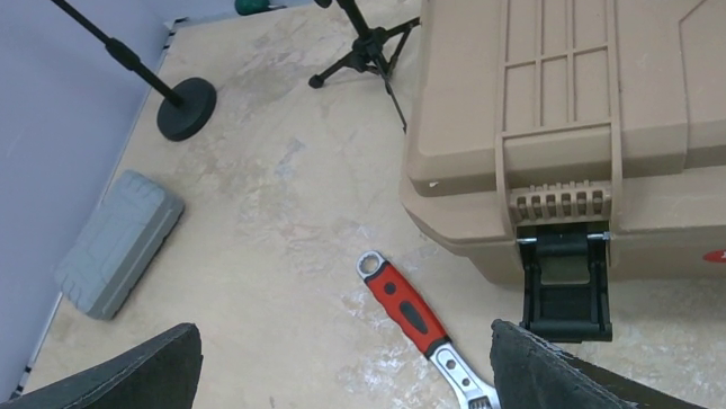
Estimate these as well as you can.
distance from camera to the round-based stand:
0.75 m
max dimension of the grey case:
0.20 m
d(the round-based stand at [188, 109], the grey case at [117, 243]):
0.24 m
